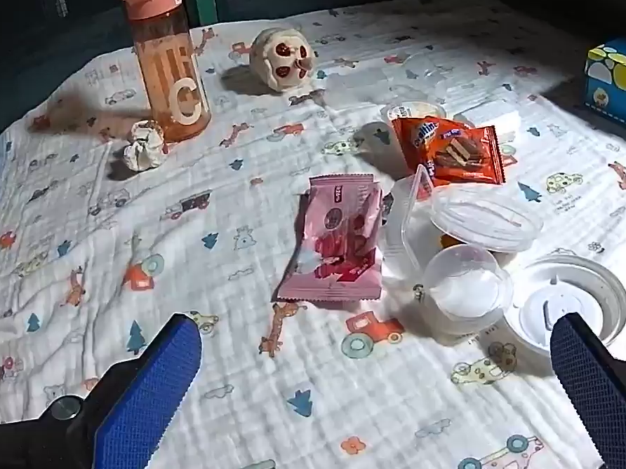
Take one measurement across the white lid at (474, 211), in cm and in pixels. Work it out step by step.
True size ≈ 10.0 cm
Edge pixels: (433, 198), (539, 234)
Apparent size = √((539 − 433)² + (234 − 198)²) = 112 px
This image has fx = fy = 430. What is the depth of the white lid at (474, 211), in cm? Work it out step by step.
Depth = focal length × true size / apparent size = 430 × 10.0 / 112 = 38.4 cm
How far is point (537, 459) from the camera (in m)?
0.21
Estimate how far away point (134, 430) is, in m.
0.07
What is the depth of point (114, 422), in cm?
6.3
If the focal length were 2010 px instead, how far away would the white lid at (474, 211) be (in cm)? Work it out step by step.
Depth = focal length × true size / apparent size = 2010 × 10.0 / 112 = 179.5 cm
